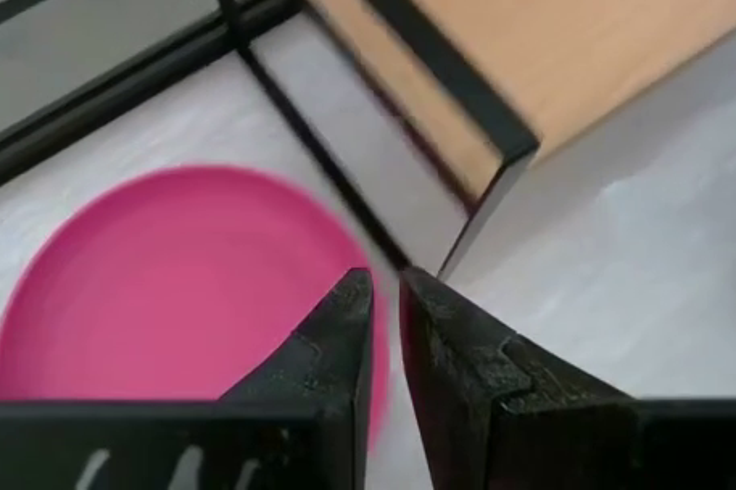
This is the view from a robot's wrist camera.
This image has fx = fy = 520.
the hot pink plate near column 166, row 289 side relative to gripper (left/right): left
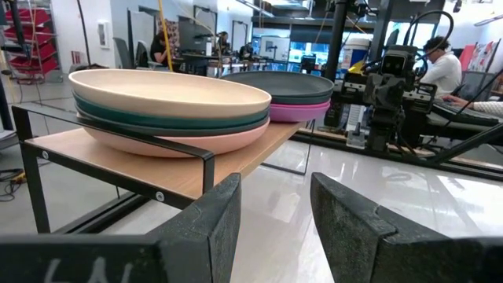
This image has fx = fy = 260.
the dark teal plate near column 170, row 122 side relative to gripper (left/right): left
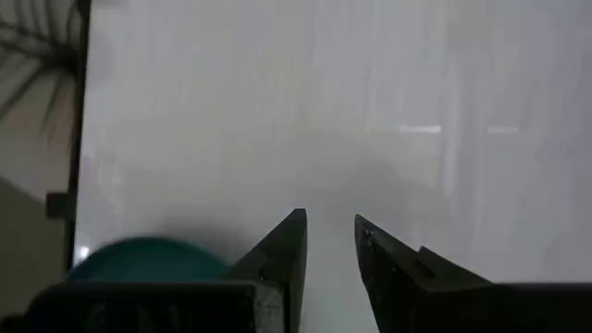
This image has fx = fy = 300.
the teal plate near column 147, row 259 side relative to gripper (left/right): left
